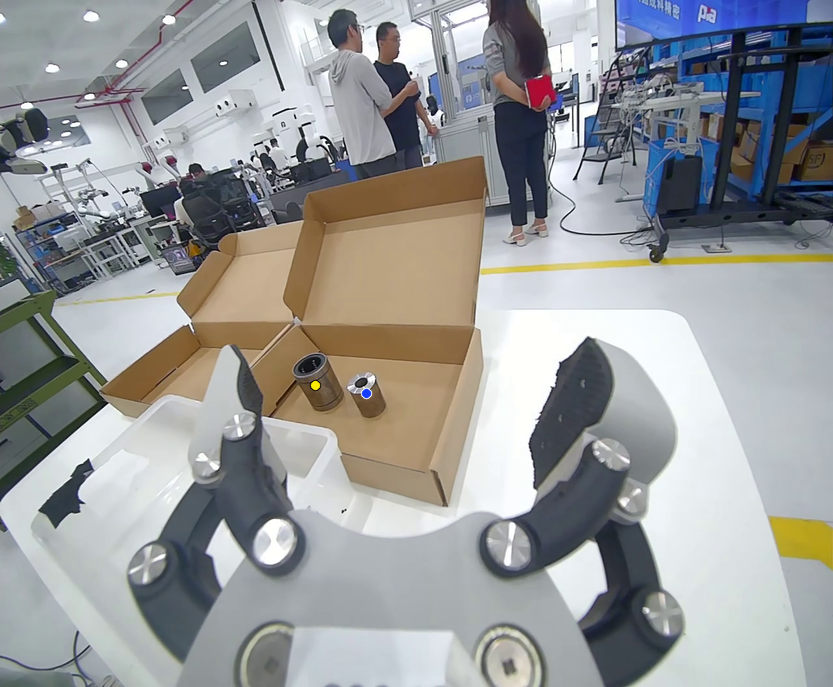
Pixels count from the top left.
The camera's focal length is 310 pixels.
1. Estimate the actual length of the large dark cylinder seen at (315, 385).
0.084 metres
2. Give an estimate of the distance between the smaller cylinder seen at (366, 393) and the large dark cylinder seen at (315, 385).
0.079 metres
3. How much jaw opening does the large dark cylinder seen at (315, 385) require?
0.048 metres
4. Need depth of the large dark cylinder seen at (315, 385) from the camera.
0.422 metres
